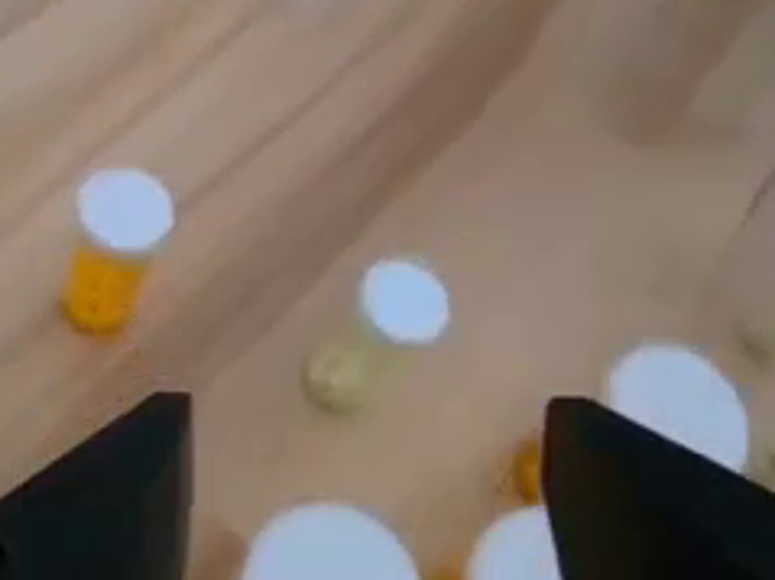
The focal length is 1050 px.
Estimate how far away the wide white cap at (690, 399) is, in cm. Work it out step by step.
Physical span ≈ 4.3 cm
Endpoints: (618, 363), (746, 427)
Apparent span = √((746 - 618)² + (427 - 363)²) = 143 px
Distance = focal length · physical span / apparent span = 1050 · 4.3 / 143 = 31.6 cm
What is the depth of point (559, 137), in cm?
43.0
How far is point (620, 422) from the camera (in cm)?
9.7
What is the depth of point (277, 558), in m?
0.248
